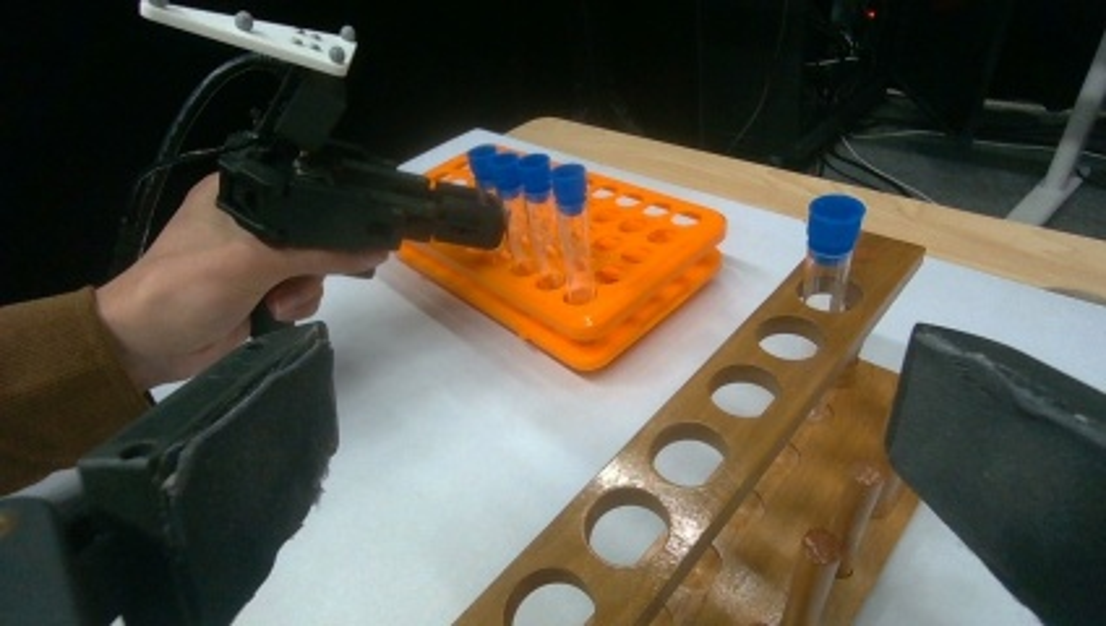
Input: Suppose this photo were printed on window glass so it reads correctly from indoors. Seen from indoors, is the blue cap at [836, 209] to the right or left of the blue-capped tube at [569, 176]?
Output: right
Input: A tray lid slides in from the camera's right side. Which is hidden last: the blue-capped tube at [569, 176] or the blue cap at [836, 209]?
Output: the blue-capped tube
